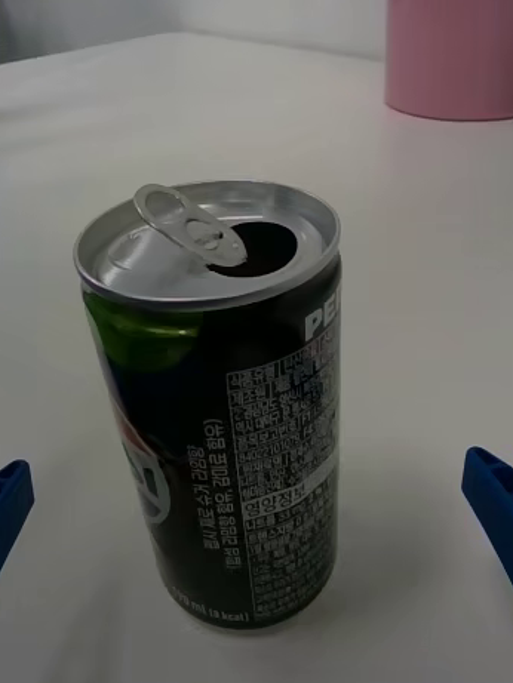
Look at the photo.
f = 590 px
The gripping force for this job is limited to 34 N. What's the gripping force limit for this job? The gripping force is limited to 34 N.
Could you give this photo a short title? Opened Pepsi Can on White Table
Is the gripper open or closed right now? It's open.
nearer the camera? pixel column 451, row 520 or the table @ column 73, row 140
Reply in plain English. That would be pixel column 451, row 520.
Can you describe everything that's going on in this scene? An opened, dark soda can with a green patch and Korean text stands on a white table, its silver tab lifted. A pink, rounded object sits farther back at the upper right. Two blue gripper fingertips show at the left and right edges.
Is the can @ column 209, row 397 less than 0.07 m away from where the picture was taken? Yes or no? no
